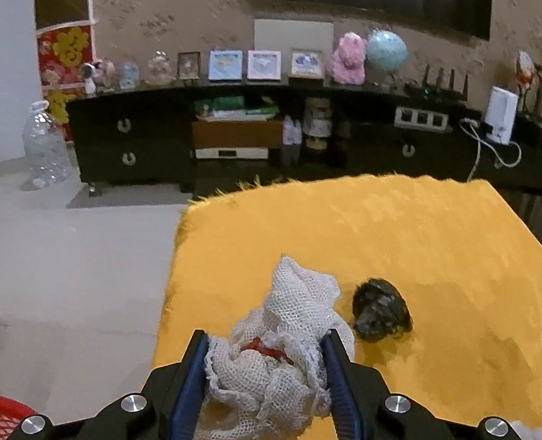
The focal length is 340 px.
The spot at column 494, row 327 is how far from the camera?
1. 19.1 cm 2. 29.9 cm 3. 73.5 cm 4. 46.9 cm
2
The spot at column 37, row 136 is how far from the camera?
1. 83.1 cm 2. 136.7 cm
2
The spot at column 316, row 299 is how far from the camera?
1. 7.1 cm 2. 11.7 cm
2
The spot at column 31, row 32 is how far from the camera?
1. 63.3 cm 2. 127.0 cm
2
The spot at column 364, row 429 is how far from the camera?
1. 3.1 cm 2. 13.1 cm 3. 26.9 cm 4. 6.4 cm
4
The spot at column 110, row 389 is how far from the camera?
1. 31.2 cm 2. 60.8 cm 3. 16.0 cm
2
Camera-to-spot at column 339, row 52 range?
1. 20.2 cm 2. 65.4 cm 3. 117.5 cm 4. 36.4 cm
3
